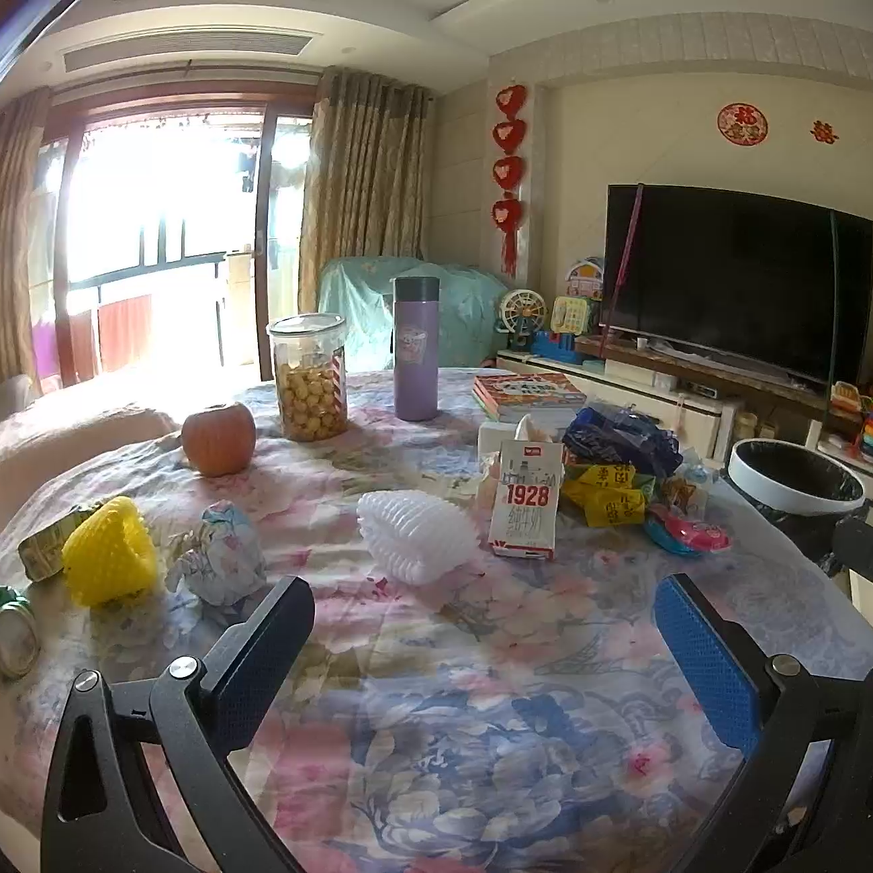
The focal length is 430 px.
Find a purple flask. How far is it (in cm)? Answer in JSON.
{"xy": [414, 292], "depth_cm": 49.8}
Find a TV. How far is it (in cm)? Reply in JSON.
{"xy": [727, 270], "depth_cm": 134.6}
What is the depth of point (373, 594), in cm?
26.0
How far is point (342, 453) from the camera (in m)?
0.463
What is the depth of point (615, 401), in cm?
167.3
